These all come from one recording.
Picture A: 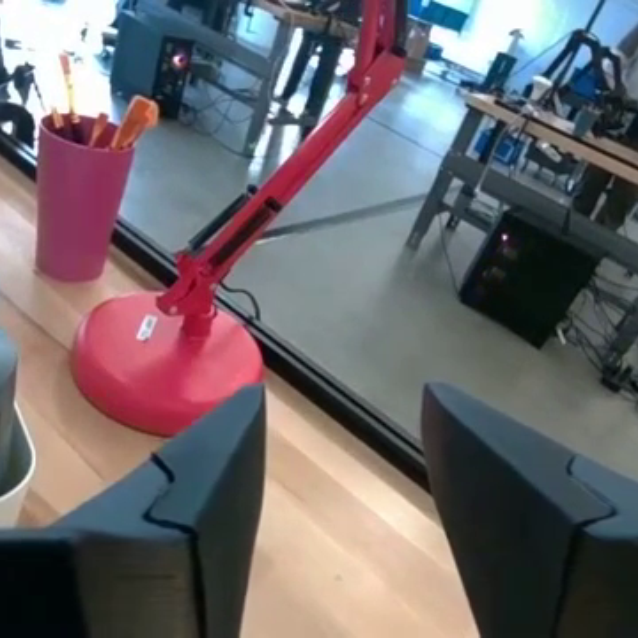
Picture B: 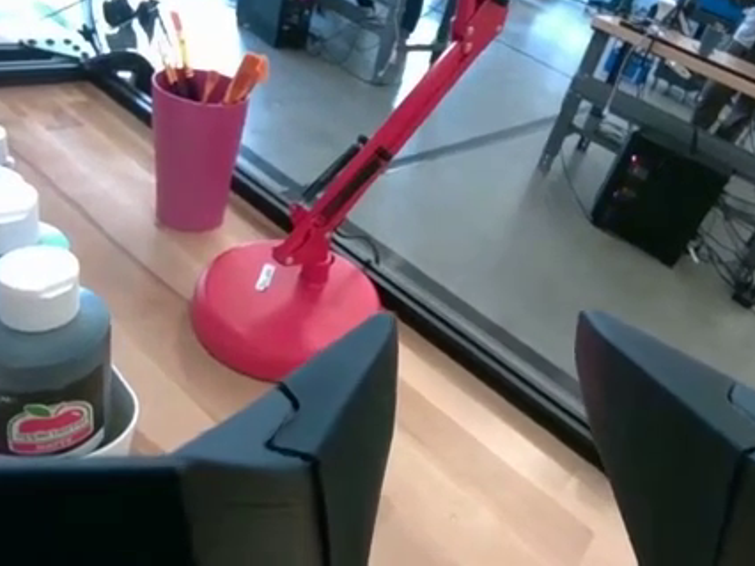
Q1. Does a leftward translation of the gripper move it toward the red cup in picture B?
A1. yes

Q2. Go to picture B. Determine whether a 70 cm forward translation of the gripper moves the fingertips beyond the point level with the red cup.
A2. yes

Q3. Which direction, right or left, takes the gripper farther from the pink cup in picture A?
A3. right

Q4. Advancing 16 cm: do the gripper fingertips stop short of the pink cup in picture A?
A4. yes

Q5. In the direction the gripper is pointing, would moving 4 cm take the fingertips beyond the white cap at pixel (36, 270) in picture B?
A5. no

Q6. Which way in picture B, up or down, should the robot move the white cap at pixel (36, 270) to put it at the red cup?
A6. up

